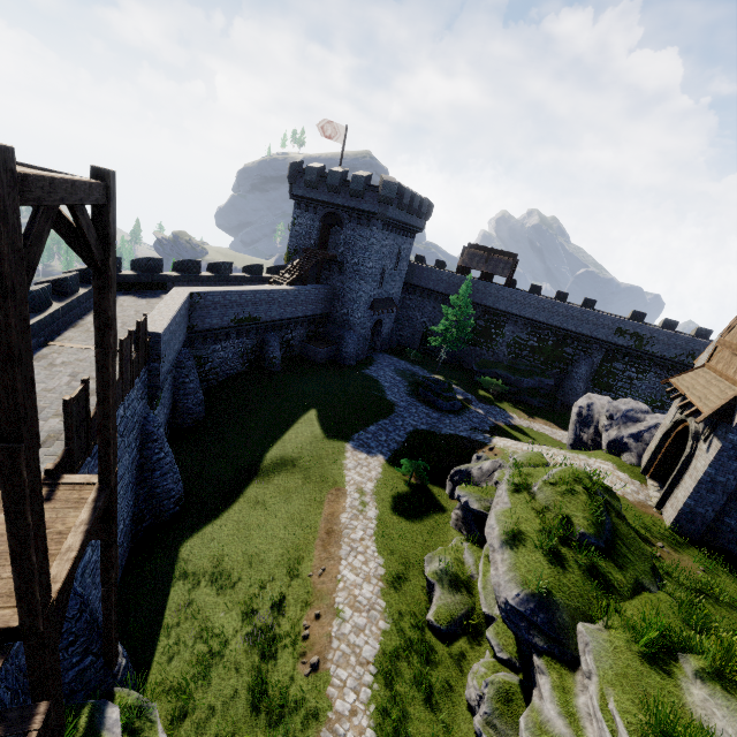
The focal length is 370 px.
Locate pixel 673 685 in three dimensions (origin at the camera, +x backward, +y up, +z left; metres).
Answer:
(-7.96, -6.85, -6.58)

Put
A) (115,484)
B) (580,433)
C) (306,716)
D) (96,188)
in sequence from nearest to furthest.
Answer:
(96,188), (115,484), (306,716), (580,433)

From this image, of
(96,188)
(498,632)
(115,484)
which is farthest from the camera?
(498,632)

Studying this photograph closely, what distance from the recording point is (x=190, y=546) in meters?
16.2

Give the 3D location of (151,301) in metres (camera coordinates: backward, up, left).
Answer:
(-22.20, 4.06, 13.08)

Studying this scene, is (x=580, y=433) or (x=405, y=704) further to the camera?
(x=580, y=433)

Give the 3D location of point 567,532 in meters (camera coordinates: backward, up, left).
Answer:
(-11.97, -5.33, -6.45)

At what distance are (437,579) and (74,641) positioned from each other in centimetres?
1120

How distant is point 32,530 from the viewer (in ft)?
14.7

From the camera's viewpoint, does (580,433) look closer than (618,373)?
Yes

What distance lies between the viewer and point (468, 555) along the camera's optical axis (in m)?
15.2

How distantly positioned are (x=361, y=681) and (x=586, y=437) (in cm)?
1926

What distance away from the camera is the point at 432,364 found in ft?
141

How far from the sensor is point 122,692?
9703 millimetres

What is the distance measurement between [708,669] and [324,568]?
11.4 m

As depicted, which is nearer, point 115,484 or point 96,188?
point 96,188

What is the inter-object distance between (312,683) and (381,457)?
1230 cm

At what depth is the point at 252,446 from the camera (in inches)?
888

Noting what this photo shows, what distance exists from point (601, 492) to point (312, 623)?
11.8 metres

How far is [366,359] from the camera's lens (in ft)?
130

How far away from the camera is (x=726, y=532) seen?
14266 millimetres

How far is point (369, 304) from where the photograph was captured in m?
37.4

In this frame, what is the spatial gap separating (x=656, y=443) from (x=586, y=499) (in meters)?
9.00
